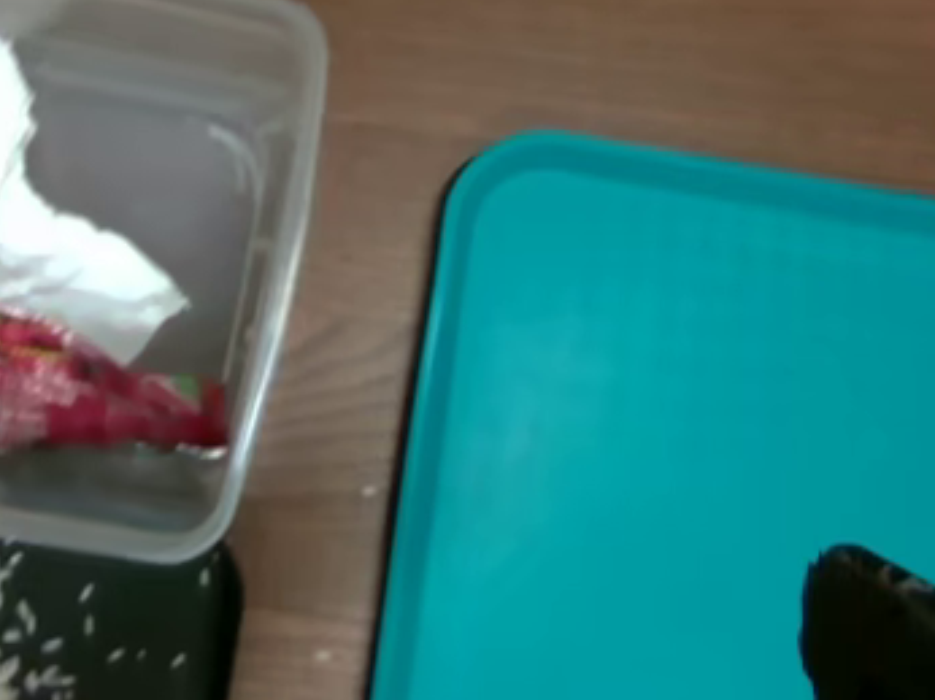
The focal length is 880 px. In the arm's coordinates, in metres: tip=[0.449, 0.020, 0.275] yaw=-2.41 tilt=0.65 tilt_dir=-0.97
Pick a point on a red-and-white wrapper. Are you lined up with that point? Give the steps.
Red-and-white wrapper: at (39, 379)
Spot straight below the gripper: (314, 473)
Error right in the picture ~ -0.106 m
Error up in the picture ~ 0.035 m
Picture right, in the arm's axes = (cos(yaw), sin(yaw)) = (cos(-2.41), sin(-2.41)) = (-0.744, -0.668)
Picture up, in the arm's axes = (-sin(yaw), cos(yaw)) = (0.668, -0.744)
Move = error right * picture right + error up * picture up = -0.106 * (-0.744, -0.668) + 0.035 * (0.668, -0.744) = (0.102, 0.045) m
Target = tip + move = (0.449, 0.020) + (0.102, 0.045) = (0.551, 0.065) m
Distance to move = sqrt(0.102**2 + 0.045**2) = 0.111 m
Lined up (within 0.02 m)? 0.111 >= 0.02, so no
